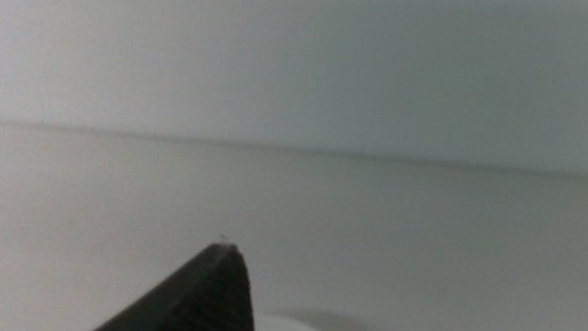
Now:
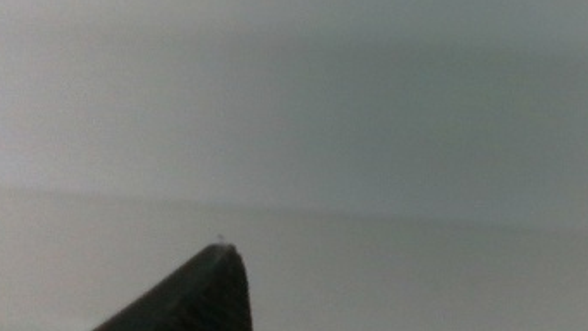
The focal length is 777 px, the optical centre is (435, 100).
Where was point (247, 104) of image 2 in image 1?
[413, 66]
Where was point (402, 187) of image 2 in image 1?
[576, 141]
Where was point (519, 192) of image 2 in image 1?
out of view
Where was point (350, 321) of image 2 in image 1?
[530, 296]
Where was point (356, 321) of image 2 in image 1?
[535, 296]
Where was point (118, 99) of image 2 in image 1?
[289, 61]
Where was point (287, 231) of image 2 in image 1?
[460, 182]
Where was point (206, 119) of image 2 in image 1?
[374, 80]
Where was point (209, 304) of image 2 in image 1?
on the gripper
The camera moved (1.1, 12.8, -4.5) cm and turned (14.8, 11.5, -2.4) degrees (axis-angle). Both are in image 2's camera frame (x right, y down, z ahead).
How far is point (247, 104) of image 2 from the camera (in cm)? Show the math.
In image 1: (413, 66)
Lens distortion: small
Without the rotation = (413, 66) rotated by (-14.8, -11.5, 2.4) degrees = (248, 267)
Parallax in y = 267 - 104 = 163 px
Pixels from centre = 267 - 100 = 167 px
Depth = (focal length * move down - pixels from centre * move ahead) / parallax = (777 * 12.8 - 167 * (-4.5)) / 163 = (9945.6 - (-751.5)) / 163 = 10697.1 / 163 = 65.6 cm
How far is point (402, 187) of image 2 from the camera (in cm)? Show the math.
In image 1: (576, 141)
Lens distortion: small
Without the rotation = (576, 141) rotated by (-14.8, -11.5, 2.4) degrees = (414, 351)
Parallax in y = 351 - 187 = 164 px
Pixels from centre = 351 - 100 = 251 px
Depth = (focal length * move down - pixels from centre * move ahead) / parallax = (777 * 12.8 - 251 * (-4.5)) / 164 = (9945.6 - (-1129.5)) / 164 = 11075.1 / 164 = 67.5 cm
